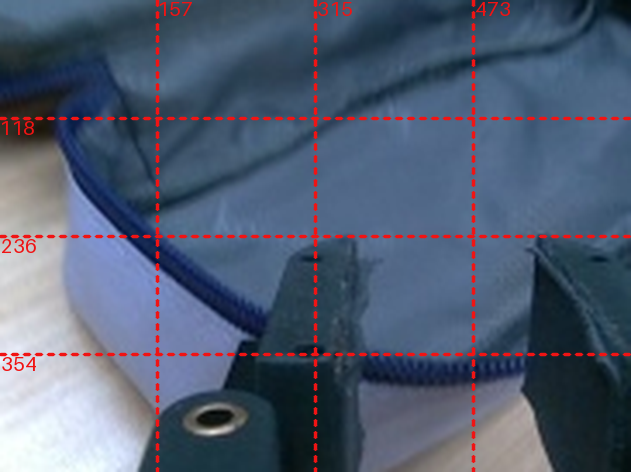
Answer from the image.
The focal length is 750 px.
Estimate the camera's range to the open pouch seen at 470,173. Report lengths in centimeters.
Around 21.4cm
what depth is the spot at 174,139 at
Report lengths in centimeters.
Around 21.0cm
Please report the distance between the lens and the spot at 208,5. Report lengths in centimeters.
Around 21.9cm
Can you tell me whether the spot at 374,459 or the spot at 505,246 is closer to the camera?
The spot at 374,459
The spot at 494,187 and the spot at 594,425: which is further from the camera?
The spot at 494,187
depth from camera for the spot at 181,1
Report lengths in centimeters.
Around 21.5cm
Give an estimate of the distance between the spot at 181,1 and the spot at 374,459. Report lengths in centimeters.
Around 13.8cm
